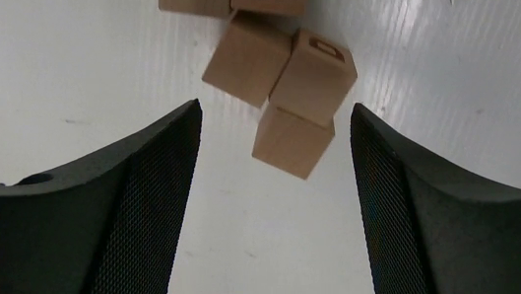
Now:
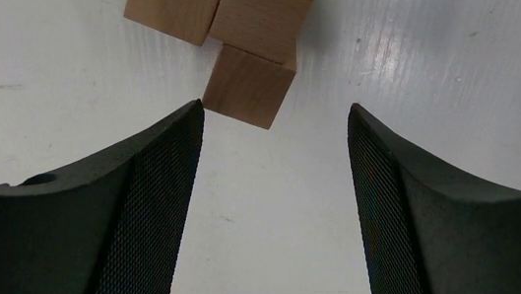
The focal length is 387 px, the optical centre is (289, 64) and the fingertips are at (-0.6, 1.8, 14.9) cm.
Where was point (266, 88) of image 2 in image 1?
[308, 146]
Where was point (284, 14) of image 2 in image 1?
[330, 88]
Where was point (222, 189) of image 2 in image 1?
[249, 227]
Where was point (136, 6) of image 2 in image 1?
[213, 72]
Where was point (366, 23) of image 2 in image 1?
[391, 94]
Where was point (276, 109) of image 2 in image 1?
[314, 163]
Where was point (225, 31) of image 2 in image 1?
[280, 97]
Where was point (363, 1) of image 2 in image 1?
[391, 77]
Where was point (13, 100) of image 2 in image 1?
[81, 134]
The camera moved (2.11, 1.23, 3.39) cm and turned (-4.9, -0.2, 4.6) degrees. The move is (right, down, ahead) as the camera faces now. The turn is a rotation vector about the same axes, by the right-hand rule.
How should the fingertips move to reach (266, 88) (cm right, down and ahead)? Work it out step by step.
In image 1: (308, 146)
Lens distortion: small
Corrected for the turn = (308, 146) rotated by (4.9, 0.2, -4.6) degrees = (314, 110)
Shift in x = 314 − 266 = 48 px
Pixels from centre = 314 − 289 = 25 px
Depth = (focal length × move right − pixels from centre × move ahead) / shift = (387 × 2.11 − 25 × 3.39) / 48 = (816.57 − 84.75) / 48 = 731.82 / 48 = 15.2 cm
Right of the camera = (x − centre x) × depth / focal length = (266 − 289) × 15.2 / 387 = -0.9 cm
Down from the camera = (y − centre y) × depth / focal length = (88 − 64) × 15.2 / 387 = 0.9 cm
Offset = (right, down, depth) − fingertips = (-0.9, 0.9, 15.2) − (-0.6, 1.8, 14.9) = (-0.3, -0.9, 0.3) cm
Between the fingers? maybe
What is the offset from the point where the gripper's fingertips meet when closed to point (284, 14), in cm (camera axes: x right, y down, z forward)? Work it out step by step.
In image 1: (330, 88)
Lens distortion: small
Corrected for the turn = (330, 88) rotated by (4.9, 0.2, -4.6) degrees = (332, 51)
Shift in x = 332 − 284 = 48 px
Pixels from centre = 332 − 289 = 43 px
Depth = (focal length × move right − pixels from centre × move ahead) / shift = (387 × 2.11 − 43 × 3.39) / 48 = (816.57 − 145.77) / 48 = 670.8 / 48 = 14.0 cm
Right of the camera = (x − centre x) × depth / focal length = (284 − 289) × 14.0 / 387 = -0.2 cm
Down from the camera = (y − centre y) × depth / focal length = (14 − 64) × 14.0 / 387 = -1.8 cm
Offset = (right, down, depth) − fingertips = (-0.2, -1.8, 14.0) − (-0.6, 1.8, 14.9) = (0.4, -3.6, -0.9) cm
Between the fingers? no
